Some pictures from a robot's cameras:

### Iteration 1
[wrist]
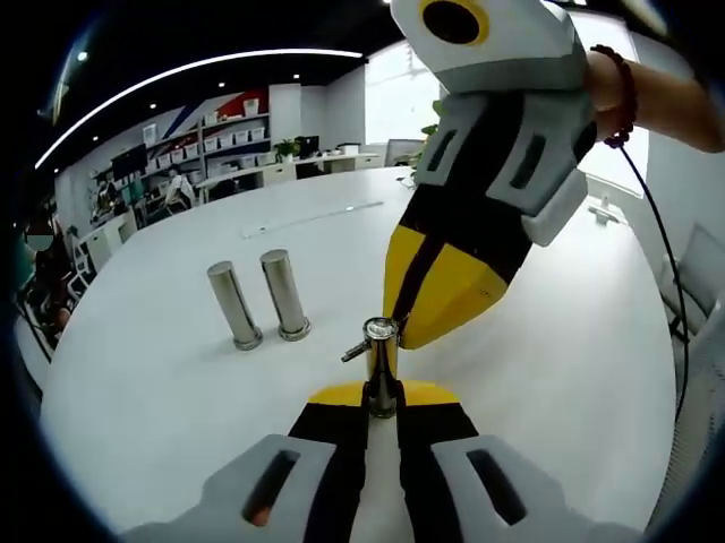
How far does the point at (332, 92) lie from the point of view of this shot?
From the viewpoint of this photo, the point at (332, 92) is 166.4in away.
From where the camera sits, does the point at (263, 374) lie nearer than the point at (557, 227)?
no
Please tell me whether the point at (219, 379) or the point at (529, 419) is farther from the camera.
Of the point at (219, 379) and the point at (529, 419), the one with the larger depth is the point at (219, 379).
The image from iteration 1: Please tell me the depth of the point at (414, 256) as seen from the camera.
The depth of the point at (414, 256) is 3.8in.

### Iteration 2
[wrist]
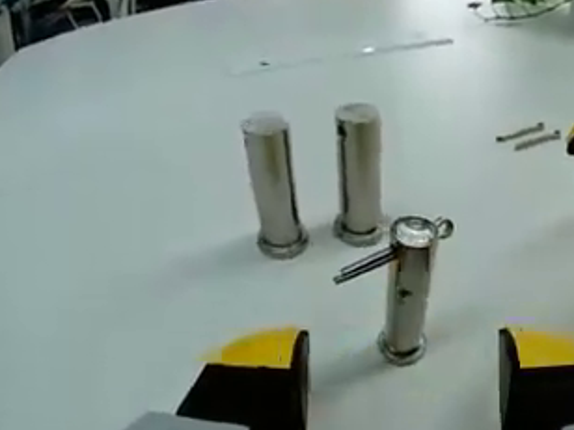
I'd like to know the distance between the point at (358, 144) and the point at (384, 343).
The Euclidean distance from the point at (358, 144) to the point at (384, 343) measures 3.2in.

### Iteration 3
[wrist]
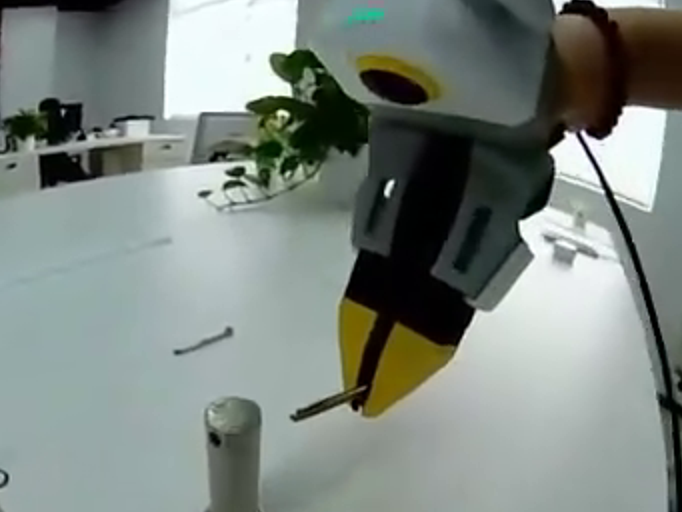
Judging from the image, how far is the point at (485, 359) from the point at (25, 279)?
The direct distance between the point at (485, 359) and the point at (25, 279) works out to 17.8in.
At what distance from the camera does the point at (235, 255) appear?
In this image, the depth of the point at (235, 255) is roughly 18.9in.
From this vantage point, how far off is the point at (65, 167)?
The point at (65, 167) lies at roughly 119.2in from the camera.

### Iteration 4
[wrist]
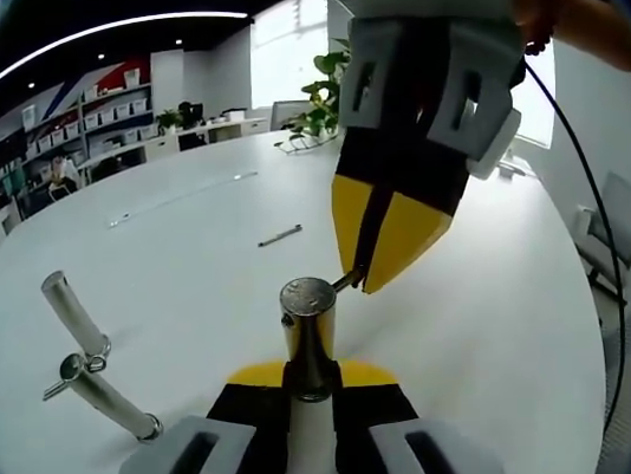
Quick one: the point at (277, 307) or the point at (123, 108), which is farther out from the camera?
Looking at the point at (123, 108) and the point at (277, 307), the one further back is the point at (123, 108).
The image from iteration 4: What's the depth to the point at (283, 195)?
The depth of the point at (283, 195) is 14.0in.
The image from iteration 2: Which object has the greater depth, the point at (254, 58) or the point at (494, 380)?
When the point at (254, 58) and the point at (494, 380) are compared by camera distance, the farther is the point at (254, 58).
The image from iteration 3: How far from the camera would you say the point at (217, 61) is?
The camera is separated from the point at (217, 61) by 139.3in.
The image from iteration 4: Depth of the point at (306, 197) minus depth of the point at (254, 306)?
Relative to the camera, the point at (306, 197) is deeper than the point at (254, 306) by 7.0in.
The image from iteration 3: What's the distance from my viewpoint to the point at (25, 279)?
The point at (25, 279) has a depth from the camera of 13.9in.
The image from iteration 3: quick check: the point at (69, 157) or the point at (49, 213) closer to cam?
Between the point at (69, 157) and the point at (49, 213), the one more in the foreground is the point at (49, 213).
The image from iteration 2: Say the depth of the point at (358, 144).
The camera's distance to the point at (358, 144) comes out to 6.3in.
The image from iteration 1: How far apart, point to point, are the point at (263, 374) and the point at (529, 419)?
Going straight from the point at (263, 374) to the point at (529, 419) covers 6.8in.
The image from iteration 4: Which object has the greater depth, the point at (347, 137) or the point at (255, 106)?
Looking at the point at (347, 137) and the point at (255, 106), the one further back is the point at (255, 106).
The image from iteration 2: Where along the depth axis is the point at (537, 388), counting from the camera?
Looking through the camera, the point at (537, 388) is about 2.8in away.
